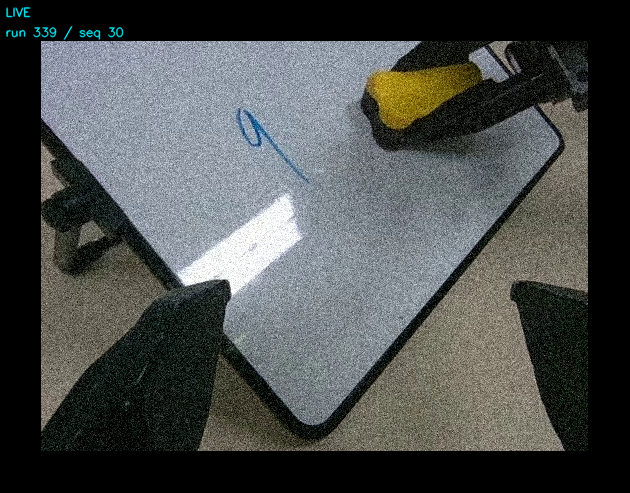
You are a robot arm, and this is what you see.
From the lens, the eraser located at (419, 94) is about 0.214 metres away.
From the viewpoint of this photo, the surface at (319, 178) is 0.200 metres away.
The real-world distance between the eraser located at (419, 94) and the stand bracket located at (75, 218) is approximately 0.162 metres.
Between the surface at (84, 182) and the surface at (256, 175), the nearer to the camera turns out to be the surface at (84, 182).
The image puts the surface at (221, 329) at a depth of 0.099 metres.
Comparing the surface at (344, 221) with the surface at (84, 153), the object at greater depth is the surface at (344, 221).
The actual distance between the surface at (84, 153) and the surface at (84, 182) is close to 0.015 metres.
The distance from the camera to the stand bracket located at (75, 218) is 0.148 metres.
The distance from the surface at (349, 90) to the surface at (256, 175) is 0.080 metres.
